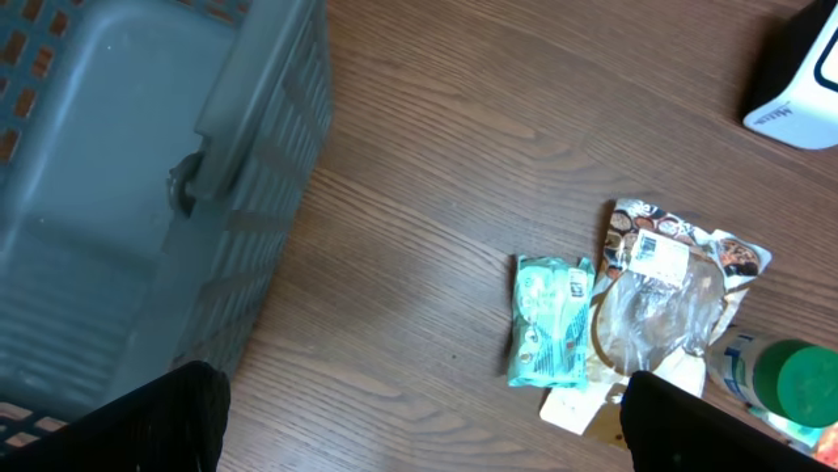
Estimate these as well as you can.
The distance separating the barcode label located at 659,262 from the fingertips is thirty-six centimetres.
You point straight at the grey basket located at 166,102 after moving twenty-three centimetres left and one centimetre up.
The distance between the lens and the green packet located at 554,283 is thirty-nine centimetres.
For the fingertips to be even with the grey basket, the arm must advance thirty-two centimetres.
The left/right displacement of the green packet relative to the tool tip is twelve centimetres right.
